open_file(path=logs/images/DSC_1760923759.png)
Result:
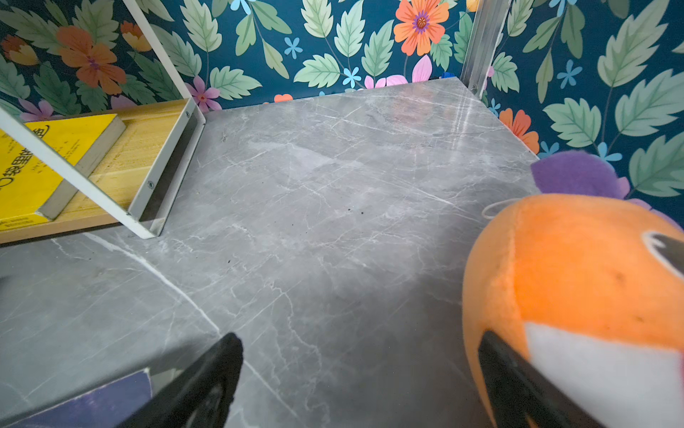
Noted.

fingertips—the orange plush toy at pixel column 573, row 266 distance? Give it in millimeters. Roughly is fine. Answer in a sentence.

The orange plush toy at pixel column 573, row 266 sits 83 mm from the gripper's fingertips.

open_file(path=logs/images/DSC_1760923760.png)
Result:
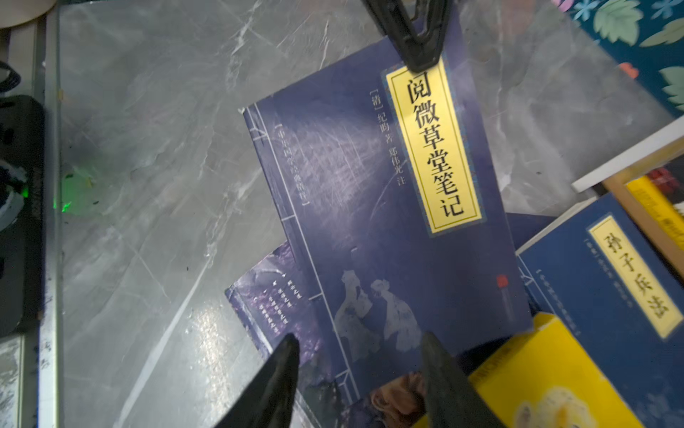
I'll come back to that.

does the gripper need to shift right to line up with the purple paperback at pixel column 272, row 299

nope

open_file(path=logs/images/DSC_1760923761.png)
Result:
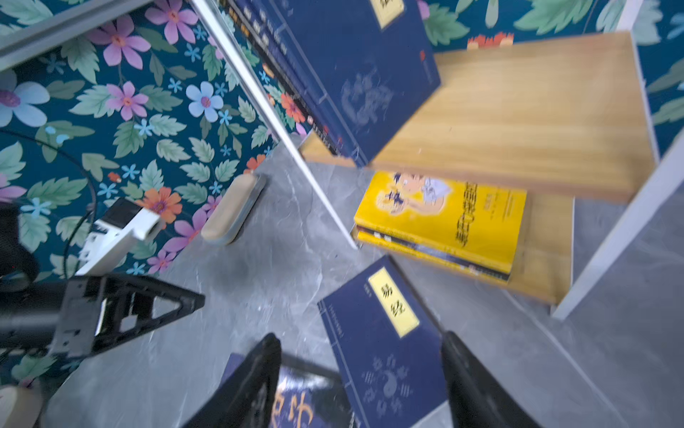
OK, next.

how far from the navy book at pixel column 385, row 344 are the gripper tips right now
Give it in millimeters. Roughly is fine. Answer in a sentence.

Distance from the claw tips to the navy book at pixel column 385, row 344 is estimated at 253 mm.

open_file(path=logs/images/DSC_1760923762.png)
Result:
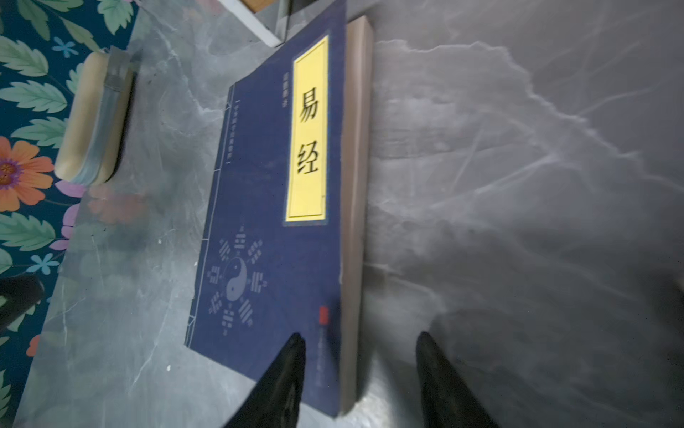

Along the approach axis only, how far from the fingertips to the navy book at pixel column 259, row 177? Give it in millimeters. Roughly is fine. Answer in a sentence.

Along the gripper's pointing direction, the navy book at pixel column 259, row 177 lies ahead of the fingertips by 84 mm.

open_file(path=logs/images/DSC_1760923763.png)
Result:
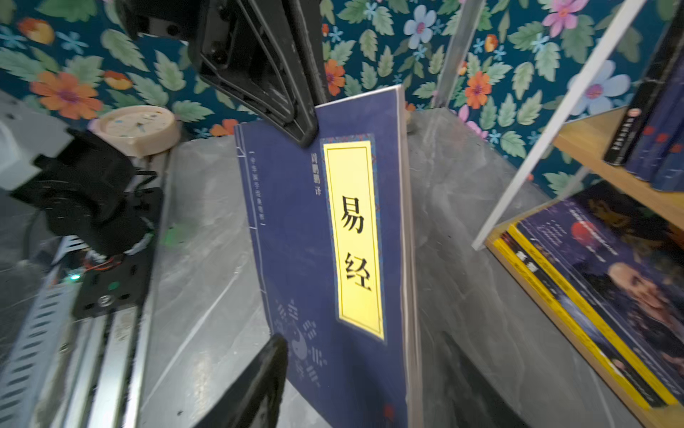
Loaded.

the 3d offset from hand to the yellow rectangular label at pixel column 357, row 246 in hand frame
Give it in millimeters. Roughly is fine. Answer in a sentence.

Relative to the jaws and in their own frame, the yellow rectangular label at pixel column 357, row 246 is 2 mm to the right, 21 mm up and 32 mm forward.

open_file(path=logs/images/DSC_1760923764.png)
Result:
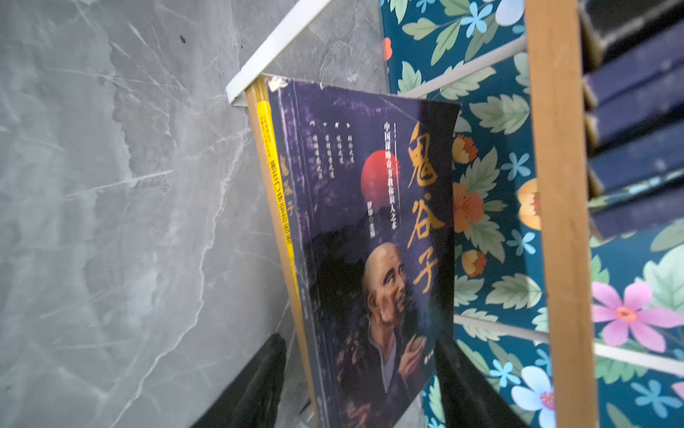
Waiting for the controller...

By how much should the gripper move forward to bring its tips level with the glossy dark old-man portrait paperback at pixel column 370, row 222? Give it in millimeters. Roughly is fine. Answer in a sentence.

The remaining forward travel before the fingers are even with the glossy dark old-man portrait paperback at pixel column 370, row 222 is 73 mm.

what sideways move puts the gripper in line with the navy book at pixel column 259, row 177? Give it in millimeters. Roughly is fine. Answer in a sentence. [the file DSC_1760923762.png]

The lateral move that lines the hand up with the navy book at pixel column 259, row 177 is 61 mm to the left.

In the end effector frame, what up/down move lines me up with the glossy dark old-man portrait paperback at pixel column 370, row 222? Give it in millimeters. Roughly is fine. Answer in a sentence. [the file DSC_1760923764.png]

In the eye-in-hand camera, the up/down gap between the gripper's aim and the glossy dark old-man portrait paperback at pixel column 370, row 222 is 9 mm up.

